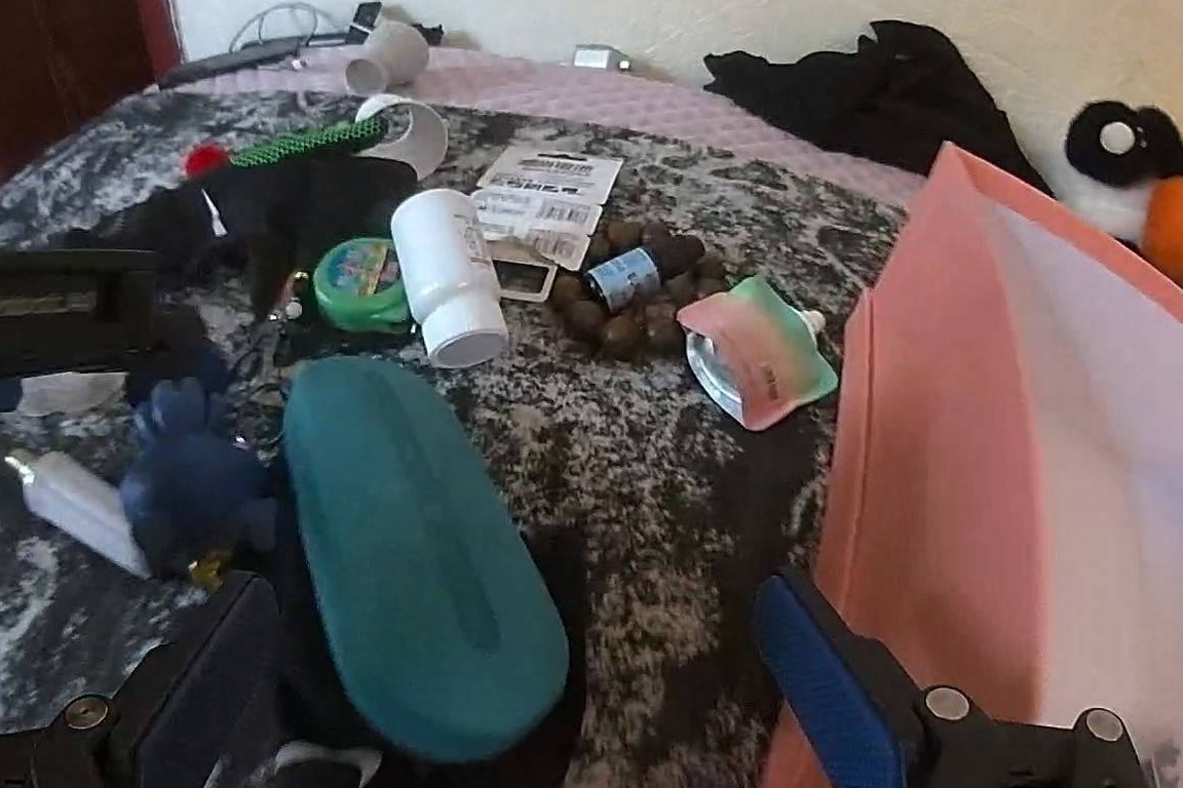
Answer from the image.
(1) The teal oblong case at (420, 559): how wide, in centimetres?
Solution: 6.2 cm
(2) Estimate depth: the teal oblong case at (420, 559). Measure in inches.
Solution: 6.7 in
